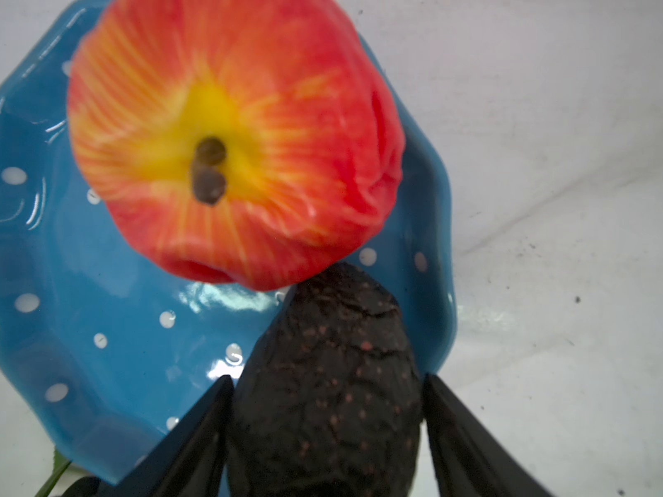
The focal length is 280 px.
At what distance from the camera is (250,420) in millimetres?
69

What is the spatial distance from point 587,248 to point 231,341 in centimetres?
14.8

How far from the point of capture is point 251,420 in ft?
0.226

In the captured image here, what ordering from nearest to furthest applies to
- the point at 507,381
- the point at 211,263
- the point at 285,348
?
the point at 211,263 < the point at 285,348 < the point at 507,381

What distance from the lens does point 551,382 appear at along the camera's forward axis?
0.118m

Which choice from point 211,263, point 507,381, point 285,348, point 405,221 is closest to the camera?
point 211,263

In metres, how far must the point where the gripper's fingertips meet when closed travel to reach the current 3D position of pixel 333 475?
0.036

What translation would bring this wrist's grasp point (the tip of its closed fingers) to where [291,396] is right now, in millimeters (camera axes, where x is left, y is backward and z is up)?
(9, 29, 14)

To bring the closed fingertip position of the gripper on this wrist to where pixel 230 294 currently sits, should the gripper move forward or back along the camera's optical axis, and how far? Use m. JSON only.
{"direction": "forward", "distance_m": 0.021}

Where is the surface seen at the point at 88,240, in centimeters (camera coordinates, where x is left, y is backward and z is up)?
(10.7, -12.1, 0.3)

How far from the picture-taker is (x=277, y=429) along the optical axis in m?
0.066

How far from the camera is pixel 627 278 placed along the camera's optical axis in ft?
0.356

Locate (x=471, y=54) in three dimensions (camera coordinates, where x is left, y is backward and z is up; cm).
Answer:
(-5.2, -10.2, 6.8)

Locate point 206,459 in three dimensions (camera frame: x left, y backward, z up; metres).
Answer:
(0.034, -0.077, -0.054)

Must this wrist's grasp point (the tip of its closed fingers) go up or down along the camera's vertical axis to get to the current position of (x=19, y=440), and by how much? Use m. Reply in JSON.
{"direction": "down", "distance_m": 0.053}

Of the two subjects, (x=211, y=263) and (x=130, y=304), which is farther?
(x=130, y=304)

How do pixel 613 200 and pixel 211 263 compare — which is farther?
pixel 613 200

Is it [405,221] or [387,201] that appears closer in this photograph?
[387,201]

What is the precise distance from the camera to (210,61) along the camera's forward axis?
0.040 metres

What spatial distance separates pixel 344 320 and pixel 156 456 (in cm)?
5.1

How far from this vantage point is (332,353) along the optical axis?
0.070 metres

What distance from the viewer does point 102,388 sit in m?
0.130

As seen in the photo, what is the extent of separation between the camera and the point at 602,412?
0.118 m

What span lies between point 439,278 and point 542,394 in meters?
0.074

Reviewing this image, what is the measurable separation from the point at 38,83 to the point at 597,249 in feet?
0.717

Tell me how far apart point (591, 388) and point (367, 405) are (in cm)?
11.2

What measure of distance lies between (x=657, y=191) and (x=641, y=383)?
7.1cm
